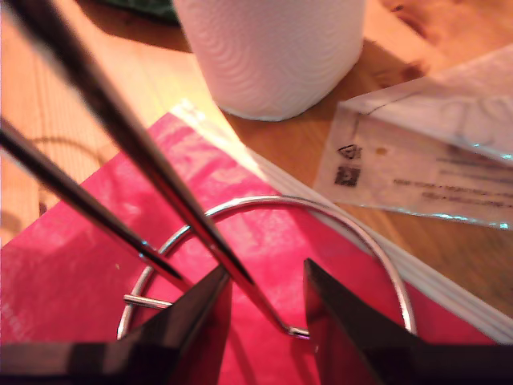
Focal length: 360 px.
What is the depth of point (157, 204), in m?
0.22
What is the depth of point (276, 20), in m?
0.18
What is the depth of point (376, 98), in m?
0.22
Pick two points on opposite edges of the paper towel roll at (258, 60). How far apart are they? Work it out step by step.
Physical size ≈ 10.3 cm
Opposite edges: (197, 60), (357, 60)
Size in pixels = 357 − 197 = 160 px
